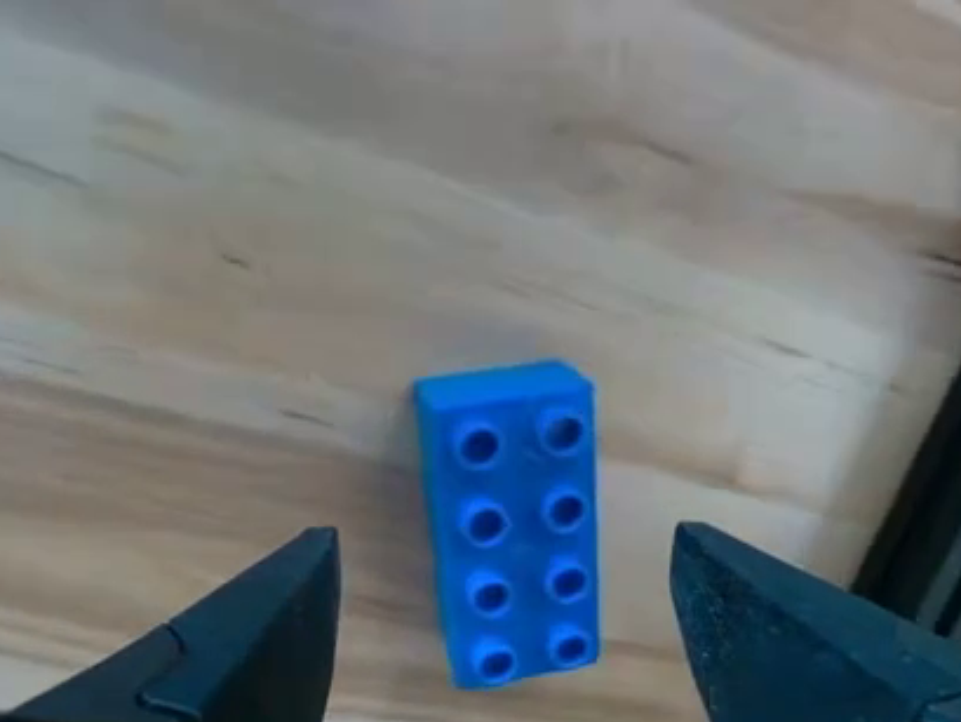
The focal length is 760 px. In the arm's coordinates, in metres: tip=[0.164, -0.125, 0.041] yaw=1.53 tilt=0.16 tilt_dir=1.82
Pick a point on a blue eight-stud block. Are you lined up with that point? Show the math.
Blue eight-stud block: pixel (508, 520)
Where the gripper would land: (469, 462)
Gap right in the image: about 0.009 m
Gap up in the image: about -0.013 m
Image right, in the arm's axes = (cos(yaw), sin(yaw)) = (cos(1.53), sin(1.53)) = (0.041, 0.999)
Image up, in the arm's axes = (-sin(yaw), cos(yaw)) = (-0.999, 0.041)
Move = gap right * image right + gap up * image up = 0.009 * (0.041, 0.999) + (-0.013) * (-0.999, 0.041) = (0.013, 0.008) m
Goal = tip + move = (0.164, -0.125) + (0.013, 0.008) = (0.177, -0.117) m
Length of the move = sqrt(0.013^2 + 0.008^2) = 0.015 m
Lined up (within 0.02 m)? 0.015 < 0.02, so yes
